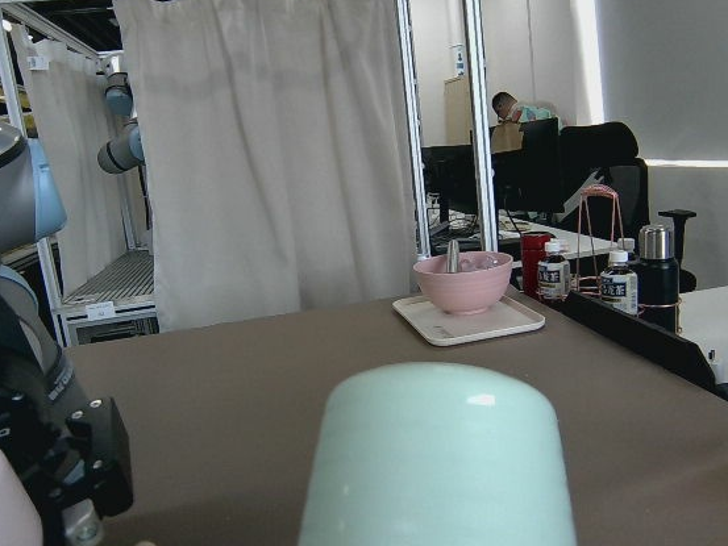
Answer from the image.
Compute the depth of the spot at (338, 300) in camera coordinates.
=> Roughly 197.4 cm.
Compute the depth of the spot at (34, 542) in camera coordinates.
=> Roughly 23.0 cm.
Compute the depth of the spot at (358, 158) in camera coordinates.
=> Roughly 188.6 cm.
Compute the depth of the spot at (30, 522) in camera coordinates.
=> Roughly 23.2 cm.
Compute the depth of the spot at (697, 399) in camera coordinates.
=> Roughly 74.5 cm.
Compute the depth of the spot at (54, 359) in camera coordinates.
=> Roughly 44.8 cm.
